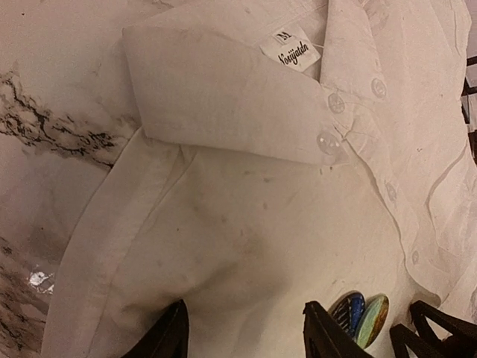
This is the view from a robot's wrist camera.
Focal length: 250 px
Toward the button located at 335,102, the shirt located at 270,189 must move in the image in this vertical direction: up.
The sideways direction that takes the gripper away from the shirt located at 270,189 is left.
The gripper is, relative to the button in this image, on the left.
